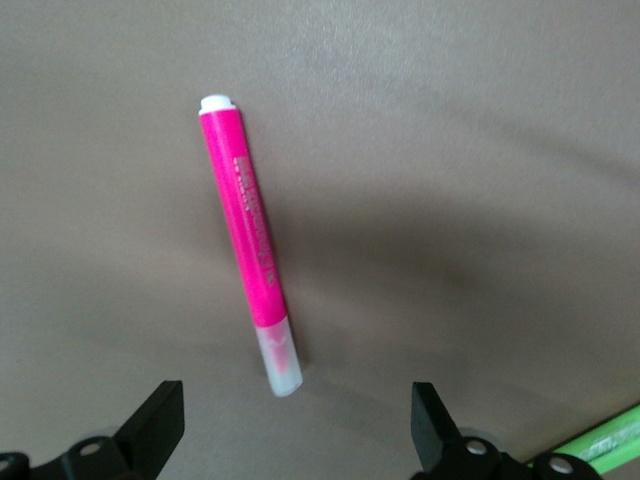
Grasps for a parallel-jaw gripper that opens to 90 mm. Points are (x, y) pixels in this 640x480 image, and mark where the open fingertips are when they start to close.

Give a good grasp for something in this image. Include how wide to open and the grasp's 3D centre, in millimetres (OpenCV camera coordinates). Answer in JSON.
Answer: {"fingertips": [[220, 264], [299, 253]], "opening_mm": 38, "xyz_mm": [-29, 7, 176]}

